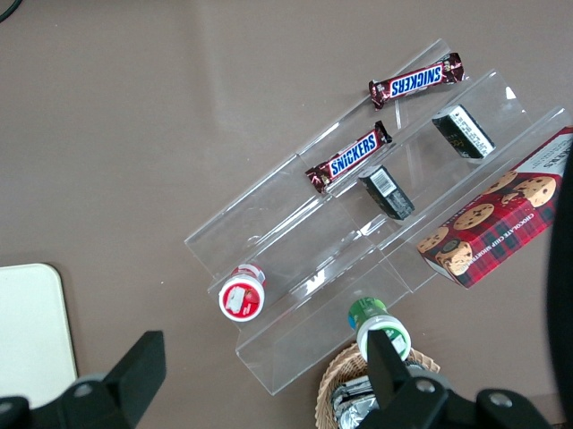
Pixel x=197, y=38 sits 562 millimeters from the camera.
The depth of pixel x=187, y=326 is 604 millimeters.
In the real scene, pixel x=226, y=264 and pixel x=231, y=152 are separated by 187 millimeters, point to point.
Taking depth into account, pixel x=252, y=228 and pixel x=197, y=38 are 313 millimeters apart.
Looking through the camera, pixel x=106, y=273 is about 593 millimeters away.
In camera coordinates, pixel x=252, y=228 has a depth of 586 millimeters.
The camera's distance to pixel x=226, y=264 comes out to 590 millimeters.
